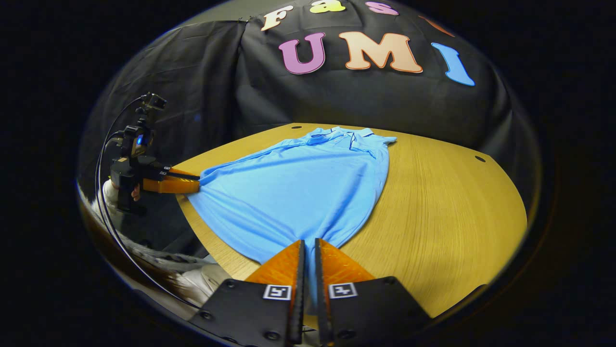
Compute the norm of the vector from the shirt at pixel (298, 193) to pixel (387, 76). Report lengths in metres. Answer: I'd say 0.696 m.
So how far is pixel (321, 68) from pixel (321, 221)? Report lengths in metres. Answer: Roughly 0.801 m in a straight line.
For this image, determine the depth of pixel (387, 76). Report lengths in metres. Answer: 0.479 m.
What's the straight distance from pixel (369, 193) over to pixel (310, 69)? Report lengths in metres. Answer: Approximately 0.774 m.
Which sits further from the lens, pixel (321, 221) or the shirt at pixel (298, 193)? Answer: The shirt at pixel (298, 193), I'd say.
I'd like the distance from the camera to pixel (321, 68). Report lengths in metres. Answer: Roughly 0.596 m from the viewpoint.
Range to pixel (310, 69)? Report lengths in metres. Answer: 0.618 m from the camera.
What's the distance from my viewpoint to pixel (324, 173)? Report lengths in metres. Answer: I'd say 0.302 m.
